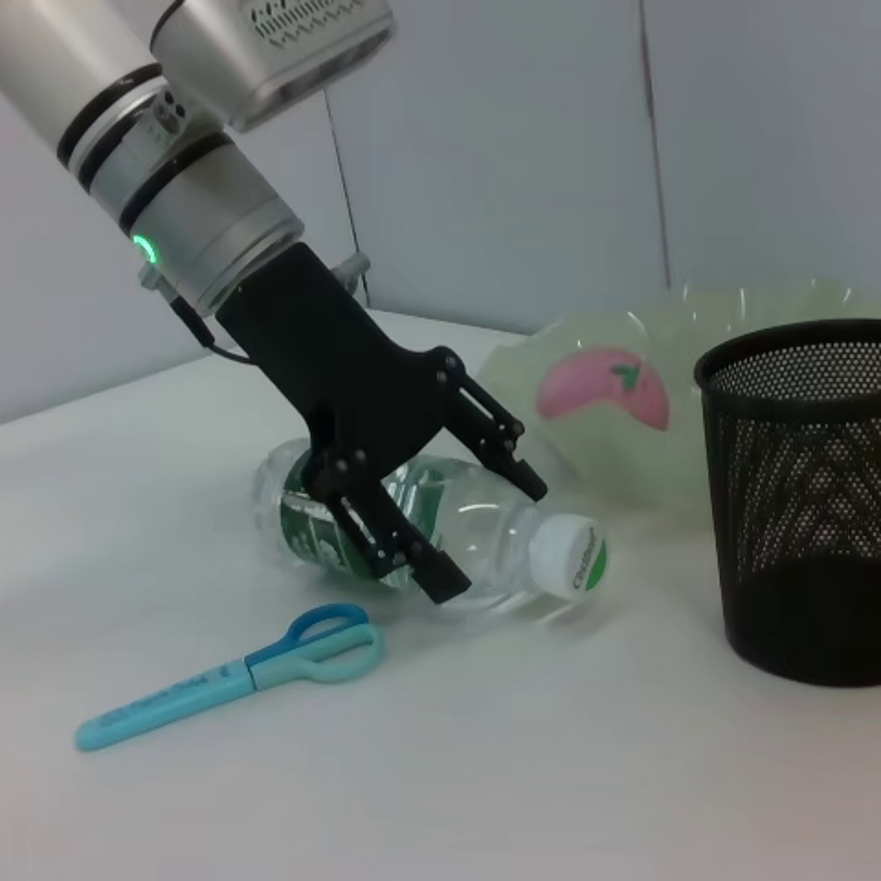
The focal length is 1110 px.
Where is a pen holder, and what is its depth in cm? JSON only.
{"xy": [826, 413], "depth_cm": 34.1}
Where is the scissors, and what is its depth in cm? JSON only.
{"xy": [296, 656], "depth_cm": 44.8}
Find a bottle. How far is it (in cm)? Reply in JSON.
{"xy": [512, 549], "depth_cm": 44.0}
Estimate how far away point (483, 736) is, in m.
0.388
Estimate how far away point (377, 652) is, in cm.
44.5
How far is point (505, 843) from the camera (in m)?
0.336
